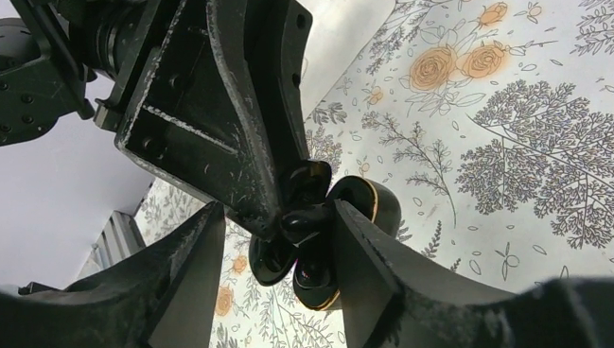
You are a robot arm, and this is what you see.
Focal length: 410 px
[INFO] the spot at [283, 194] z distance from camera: 153 mm
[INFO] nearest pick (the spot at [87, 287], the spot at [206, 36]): the spot at [87, 287]
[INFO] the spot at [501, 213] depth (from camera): 249 mm
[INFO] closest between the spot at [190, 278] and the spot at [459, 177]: the spot at [190, 278]
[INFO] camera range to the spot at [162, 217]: 563 mm
